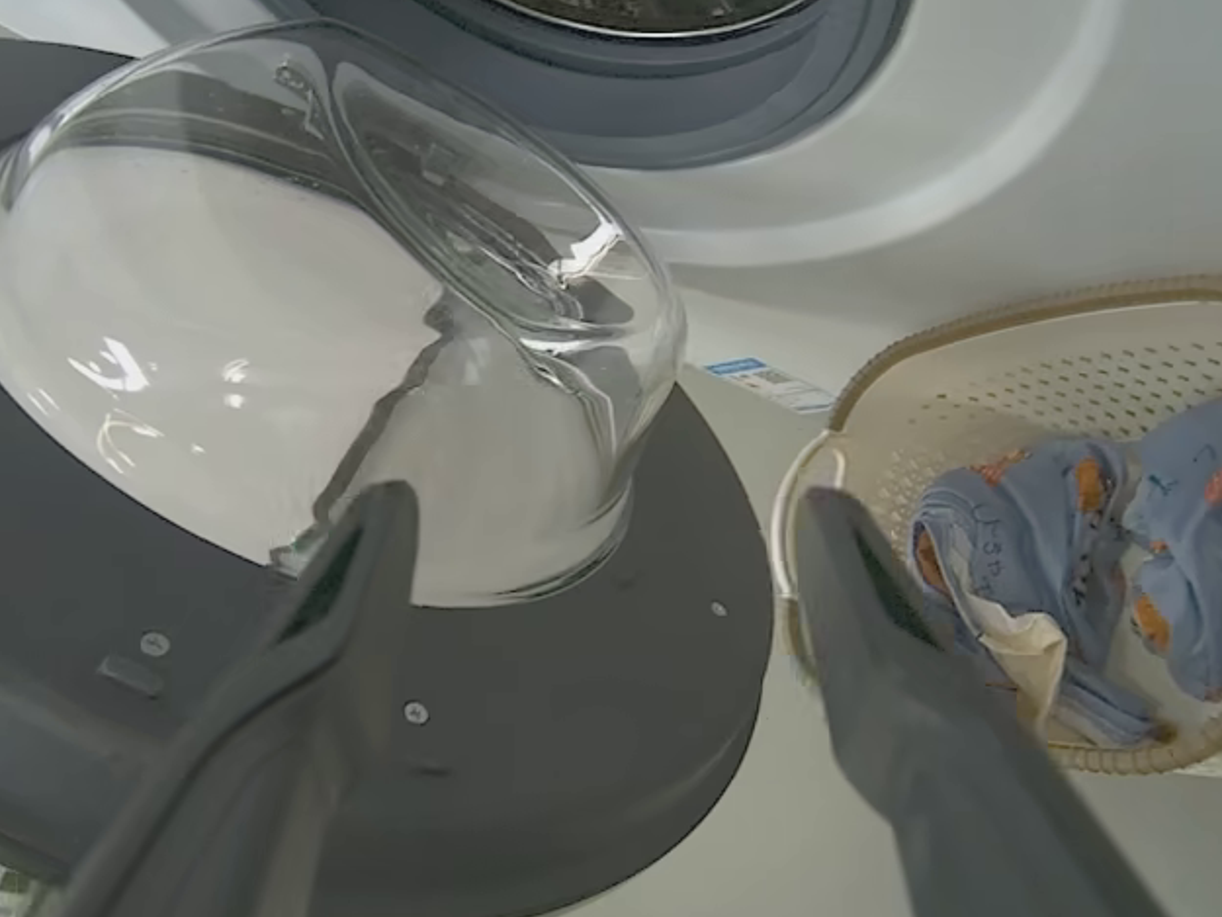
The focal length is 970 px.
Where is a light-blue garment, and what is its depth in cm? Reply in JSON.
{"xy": [1199, 517], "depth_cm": 41.1}
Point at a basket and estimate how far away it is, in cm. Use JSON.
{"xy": [1088, 364], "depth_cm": 51.9}
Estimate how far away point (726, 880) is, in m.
0.67
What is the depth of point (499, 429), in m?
0.31
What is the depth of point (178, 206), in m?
0.29
